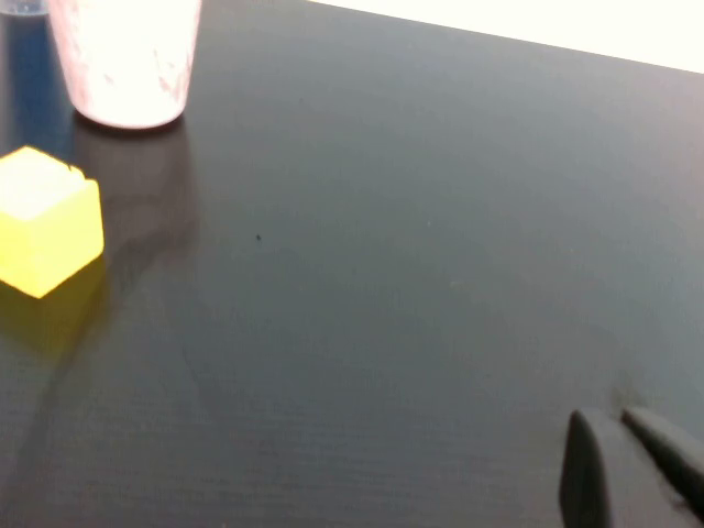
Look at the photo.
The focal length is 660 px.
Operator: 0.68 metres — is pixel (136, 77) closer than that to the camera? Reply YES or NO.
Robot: YES
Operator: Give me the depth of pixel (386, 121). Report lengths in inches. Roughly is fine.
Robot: 16
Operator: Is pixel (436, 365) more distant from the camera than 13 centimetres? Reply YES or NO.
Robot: YES
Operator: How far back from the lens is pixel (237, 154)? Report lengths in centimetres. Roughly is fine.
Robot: 35
